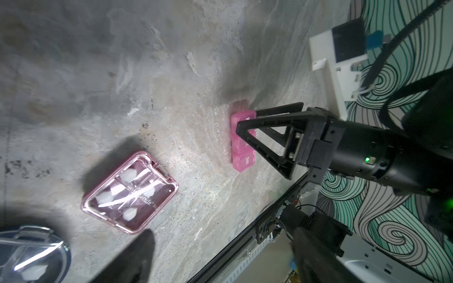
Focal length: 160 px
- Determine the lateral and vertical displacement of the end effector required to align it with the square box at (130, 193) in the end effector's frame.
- Go 9.4cm left and 2.6cm down.
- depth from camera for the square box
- 16.0cm.
